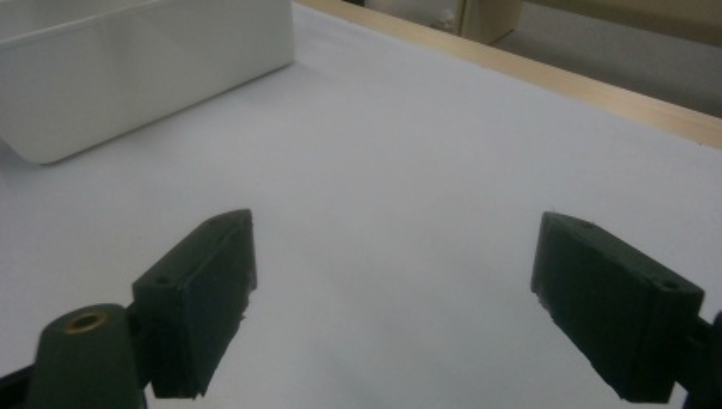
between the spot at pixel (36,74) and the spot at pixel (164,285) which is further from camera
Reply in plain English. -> The spot at pixel (36,74) lies farther out.
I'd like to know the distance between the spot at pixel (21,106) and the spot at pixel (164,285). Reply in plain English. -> I'd say 11.7 in.
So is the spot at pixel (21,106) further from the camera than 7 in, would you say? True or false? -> true
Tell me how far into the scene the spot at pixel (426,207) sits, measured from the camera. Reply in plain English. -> Around 10.1 in.
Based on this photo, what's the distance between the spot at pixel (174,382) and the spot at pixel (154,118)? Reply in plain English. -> It comes to 12.5 in.
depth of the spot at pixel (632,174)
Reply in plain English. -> Approximately 10.8 in.
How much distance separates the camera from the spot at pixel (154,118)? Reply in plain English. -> The spot at pixel (154,118) sits about 12.9 in away.
